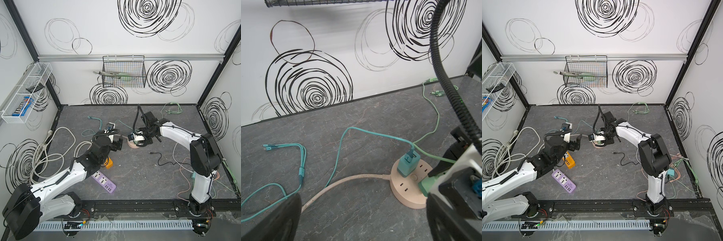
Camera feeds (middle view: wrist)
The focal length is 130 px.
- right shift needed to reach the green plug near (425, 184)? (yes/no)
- Yes.
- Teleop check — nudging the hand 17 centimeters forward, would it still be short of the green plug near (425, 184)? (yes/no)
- No.
